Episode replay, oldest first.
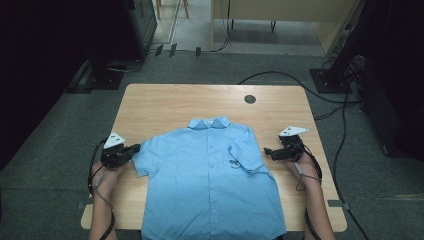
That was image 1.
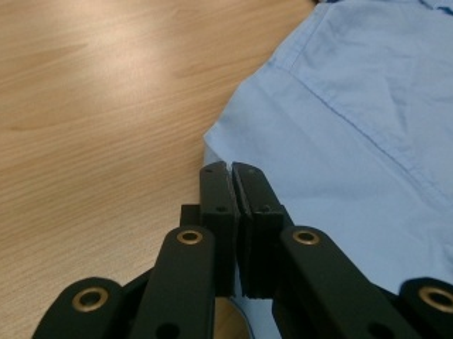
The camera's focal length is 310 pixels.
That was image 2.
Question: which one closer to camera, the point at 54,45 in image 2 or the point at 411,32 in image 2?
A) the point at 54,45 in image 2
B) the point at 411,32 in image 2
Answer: A) the point at 54,45 in image 2

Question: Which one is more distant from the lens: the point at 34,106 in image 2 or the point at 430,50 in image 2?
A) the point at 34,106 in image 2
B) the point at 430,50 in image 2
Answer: B) the point at 430,50 in image 2

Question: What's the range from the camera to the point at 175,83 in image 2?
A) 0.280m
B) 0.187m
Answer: B) 0.187m

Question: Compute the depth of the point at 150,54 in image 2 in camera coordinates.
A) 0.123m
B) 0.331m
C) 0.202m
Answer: C) 0.202m

